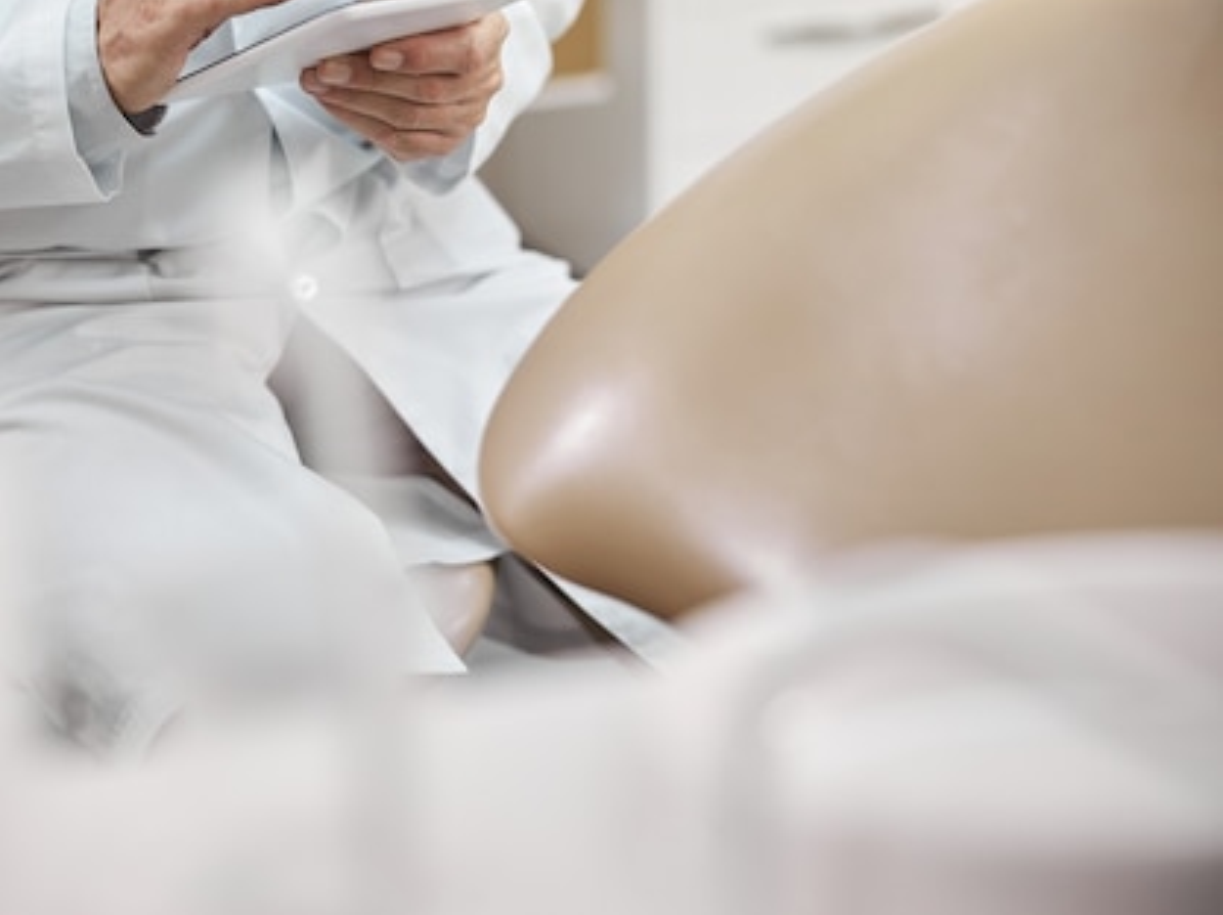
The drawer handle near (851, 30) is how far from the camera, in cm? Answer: 282.5 centimetres
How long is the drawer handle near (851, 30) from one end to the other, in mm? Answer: 164 millimetres
